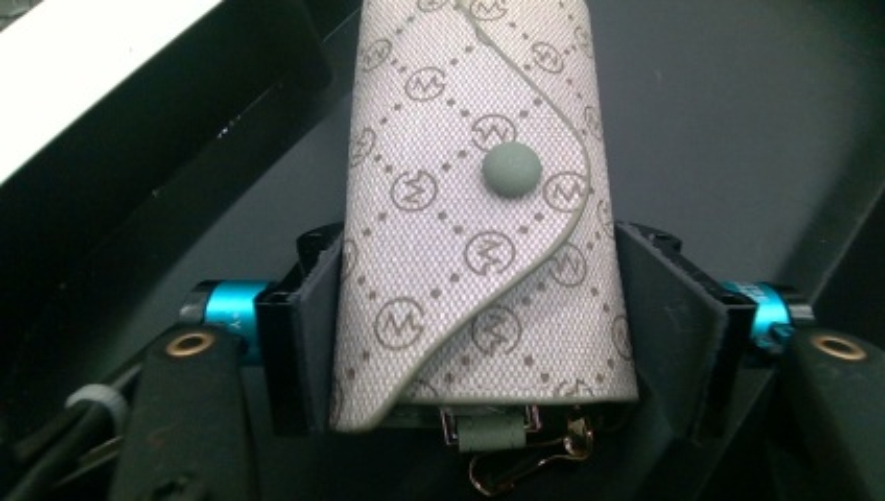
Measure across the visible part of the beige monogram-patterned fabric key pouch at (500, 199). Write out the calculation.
Physical size ~ 4.8 cm
Endpoints: (347, 217), (606, 188)
Apparent size = sqrt((606 - 347)**2 + (217 - 188)**2) = 261 px
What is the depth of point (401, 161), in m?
0.079
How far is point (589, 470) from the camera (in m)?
0.095
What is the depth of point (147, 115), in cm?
10.9
